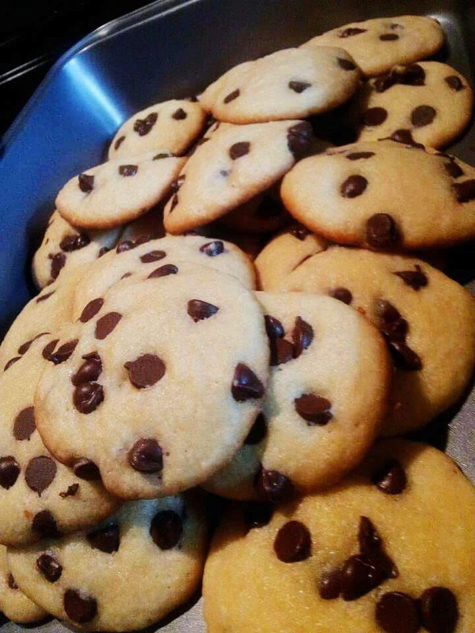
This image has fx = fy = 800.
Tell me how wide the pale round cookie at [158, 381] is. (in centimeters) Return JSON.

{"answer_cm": 6.7}

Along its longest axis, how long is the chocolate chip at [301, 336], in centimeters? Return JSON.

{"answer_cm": 1.1}

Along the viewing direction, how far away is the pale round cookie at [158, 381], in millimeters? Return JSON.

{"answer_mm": 218}

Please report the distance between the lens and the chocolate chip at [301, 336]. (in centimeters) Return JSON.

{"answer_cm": 22.5}

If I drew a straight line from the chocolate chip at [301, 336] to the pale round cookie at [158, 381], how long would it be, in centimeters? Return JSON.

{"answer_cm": 4.2}

